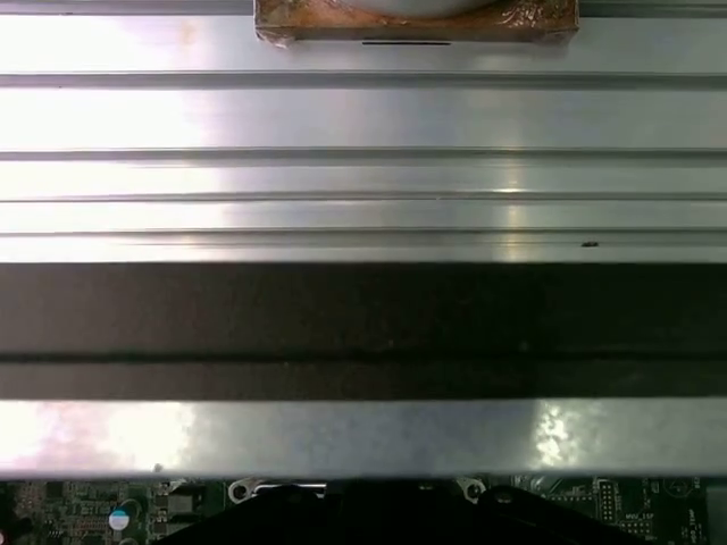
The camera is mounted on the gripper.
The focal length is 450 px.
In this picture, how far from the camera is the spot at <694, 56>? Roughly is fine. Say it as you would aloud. Twenty-two centimetres
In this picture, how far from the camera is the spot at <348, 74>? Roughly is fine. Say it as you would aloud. Twenty-two centimetres
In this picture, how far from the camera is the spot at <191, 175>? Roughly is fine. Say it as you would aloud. Twenty-two centimetres
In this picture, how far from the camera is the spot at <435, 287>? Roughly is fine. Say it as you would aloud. Twenty-two centimetres
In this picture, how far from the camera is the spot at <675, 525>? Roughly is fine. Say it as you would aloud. Eighteen centimetres
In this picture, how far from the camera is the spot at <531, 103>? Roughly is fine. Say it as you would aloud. Twenty-two centimetres
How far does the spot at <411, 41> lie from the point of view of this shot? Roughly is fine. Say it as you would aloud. Twenty-two centimetres
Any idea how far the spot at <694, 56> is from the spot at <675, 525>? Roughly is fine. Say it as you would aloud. Twenty-two centimetres
